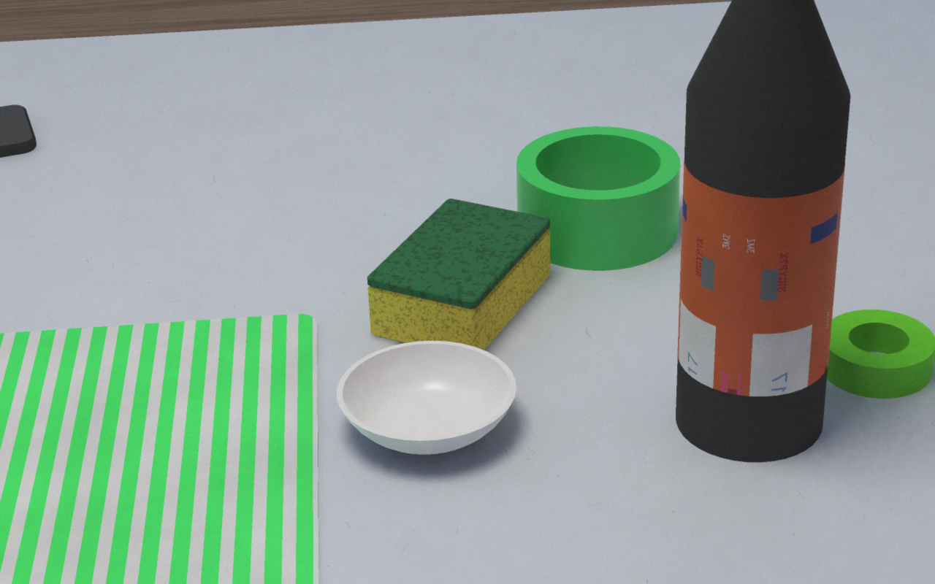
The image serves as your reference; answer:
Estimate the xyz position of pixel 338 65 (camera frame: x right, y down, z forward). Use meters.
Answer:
(-0.097, -0.170, 1.357)

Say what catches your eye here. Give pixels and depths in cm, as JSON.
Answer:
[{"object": "bowl", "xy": [426, 396], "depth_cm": 96.2}, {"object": "sponge", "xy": [459, 275], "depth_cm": 100.2}]

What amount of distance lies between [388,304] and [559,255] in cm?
12.9

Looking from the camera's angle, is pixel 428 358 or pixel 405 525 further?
pixel 428 358

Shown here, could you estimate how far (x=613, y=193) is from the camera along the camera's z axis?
106.1 cm

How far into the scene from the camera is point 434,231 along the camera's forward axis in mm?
1047

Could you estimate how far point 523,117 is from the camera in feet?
4.160

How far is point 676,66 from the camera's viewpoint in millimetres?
1336

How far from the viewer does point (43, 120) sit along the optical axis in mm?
1289

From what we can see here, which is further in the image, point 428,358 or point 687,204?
point 428,358

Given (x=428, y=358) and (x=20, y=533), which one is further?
(x=428, y=358)

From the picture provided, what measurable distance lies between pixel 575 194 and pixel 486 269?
0.290ft

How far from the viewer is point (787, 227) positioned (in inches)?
33.11

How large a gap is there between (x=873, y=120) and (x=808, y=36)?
452 mm

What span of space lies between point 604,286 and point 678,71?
1.038ft

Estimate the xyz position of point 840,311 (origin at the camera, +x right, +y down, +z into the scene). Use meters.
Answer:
(0.213, 0.011, 1.031)

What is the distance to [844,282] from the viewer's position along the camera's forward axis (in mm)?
1059

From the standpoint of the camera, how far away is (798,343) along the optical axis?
2.877 feet
